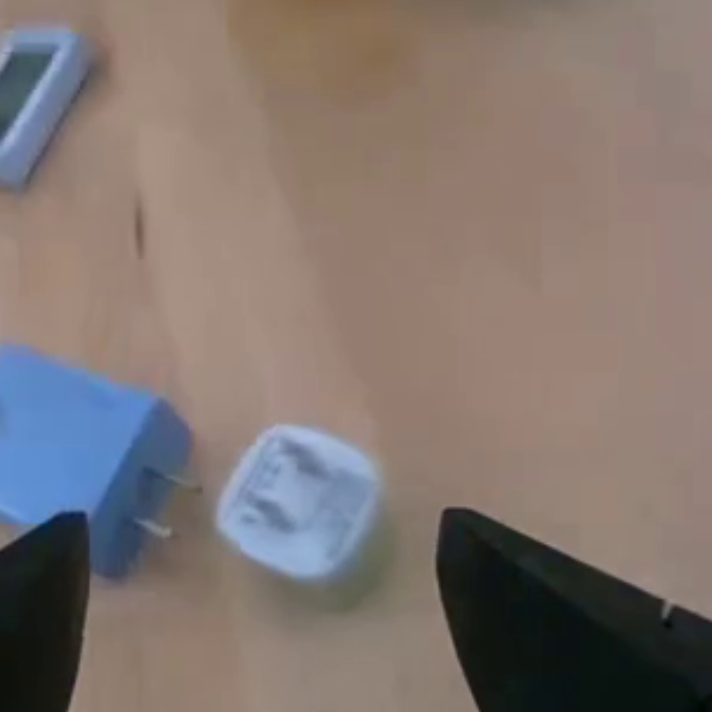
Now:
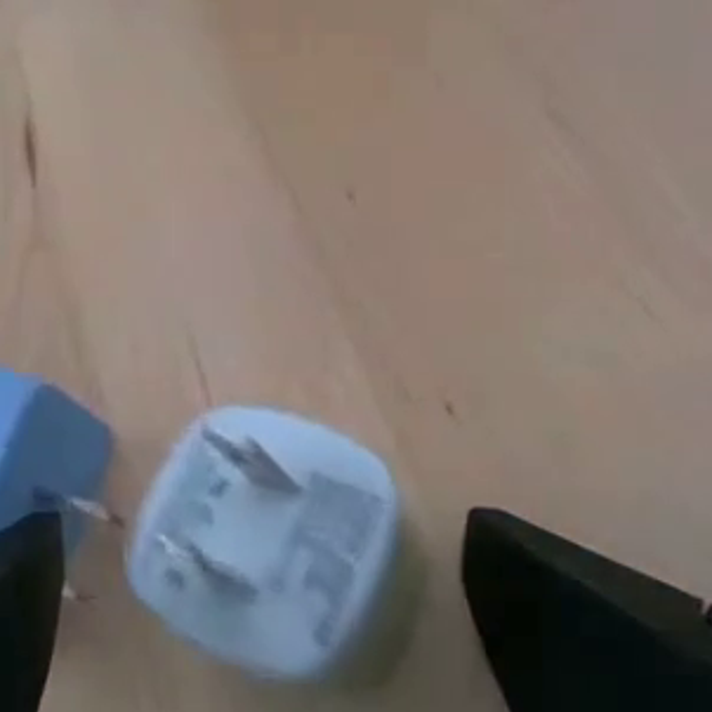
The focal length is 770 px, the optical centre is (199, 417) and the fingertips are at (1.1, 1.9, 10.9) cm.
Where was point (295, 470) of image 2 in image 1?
[328, 467]
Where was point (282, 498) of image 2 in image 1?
[315, 479]
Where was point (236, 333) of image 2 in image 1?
[284, 376]
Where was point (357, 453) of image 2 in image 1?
[361, 459]
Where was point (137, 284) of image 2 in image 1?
[216, 332]
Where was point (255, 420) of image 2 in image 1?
[303, 436]
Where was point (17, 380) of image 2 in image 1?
[141, 395]
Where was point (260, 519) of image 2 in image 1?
[301, 490]
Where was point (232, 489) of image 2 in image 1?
[284, 471]
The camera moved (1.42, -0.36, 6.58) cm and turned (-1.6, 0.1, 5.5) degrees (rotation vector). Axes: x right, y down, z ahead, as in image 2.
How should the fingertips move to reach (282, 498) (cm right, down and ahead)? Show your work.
Same point in image 1: (315, 479)
Lens distortion: small
Corrected for the turn = (315, 479) rotated by (1.6, -0.1, -5.5) degrees = (318, 446)
Shift in y = 446 - 498 = -52 px
Pixels from centre = 446 - 417 = 29 px
Depth = (focal length * move down - pixels from centre * move ahead) / shift = (770 * (-0.36) - 29 * 6.58) / (-52) = (-277.2 - 190.82) / (-52) = -468.02 / (-52) = 9.0 cm
Right of the camera = (x - centre x) * depth / focal length = (282 - 199) * 9.0 / 770 = 1.0 cm
Down from the camera = (y - centre y) * depth / focal length = (498 - 417) * 9.0 / 770 = 0.9 cm
Offset = (right, down, depth) - fingertips = (1.0, 0.9, 9.0) - (1.1, 1.9, 10.9) = (-0.1, -1.0, -1.9) cm
Would the fingertips close on that exact spot? maybe
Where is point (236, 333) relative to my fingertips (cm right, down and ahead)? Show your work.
Same point in image 1: (284, 376)
Lens distortion: small
Corrected for the turn = (284, 376) rotated by (1.6, -0.1, -5.5) degrees = (277, 347)
Shift in x = 277 - 236 = 41 px
Pixels from centre = 277 - 199 = 78 px
Depth = (focal length * move right - pixels from centre * move ahead) / shift = (770 * 1.42 - 78 * 6.58) / 41 = (1093.4 - 513.24) / 41 = 580.16 / 41 = 14.2 cm
Right of the camera = (x - centre x) * depth / focal length = (236 - 199) * 14.2 / 770 = 0.7 cm
Down from the camera = (y - centre y) * depth / focal length = (333 - 417) * 14.2 / 770 = -1.5 cm
Offset = (right, down, depth) - fingertips = (0.7, -1.5, 14.2) - (1.1, 1.9, 10.9) = (-0.4, -3.4, 3.3) cm
Would the fingertips close on that exact spot? no
